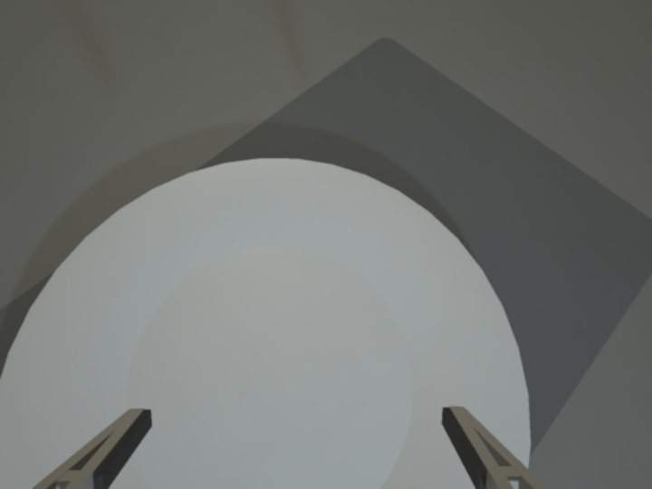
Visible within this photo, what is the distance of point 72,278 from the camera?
20.5 cm

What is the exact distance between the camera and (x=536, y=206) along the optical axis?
253 millimetres

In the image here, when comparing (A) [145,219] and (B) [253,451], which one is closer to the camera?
(B) [253,451]

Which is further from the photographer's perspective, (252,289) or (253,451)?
(252,289)

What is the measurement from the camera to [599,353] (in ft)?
0.709

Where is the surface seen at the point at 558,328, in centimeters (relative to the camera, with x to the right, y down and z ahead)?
(13.6, 4.9, 22.1)

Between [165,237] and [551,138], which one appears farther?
[551,138]

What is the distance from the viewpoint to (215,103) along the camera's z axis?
27.6 centimetres

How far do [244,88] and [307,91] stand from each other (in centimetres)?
4.8

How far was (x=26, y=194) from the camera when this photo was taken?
241 mm

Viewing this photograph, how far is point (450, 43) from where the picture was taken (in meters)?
0.312

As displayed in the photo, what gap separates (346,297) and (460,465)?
9.9cm

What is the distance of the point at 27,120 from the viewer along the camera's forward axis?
263 mm

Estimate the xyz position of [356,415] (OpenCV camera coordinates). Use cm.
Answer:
(1.6, 8.8, 19.4)

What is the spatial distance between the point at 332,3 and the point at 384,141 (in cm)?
15.1

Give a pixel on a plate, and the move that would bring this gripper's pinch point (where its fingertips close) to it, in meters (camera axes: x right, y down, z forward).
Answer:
(265, 340), offset (-0.024, -0.002, 0.087)

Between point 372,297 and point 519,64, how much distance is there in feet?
0.774

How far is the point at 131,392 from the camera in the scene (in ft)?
0.636
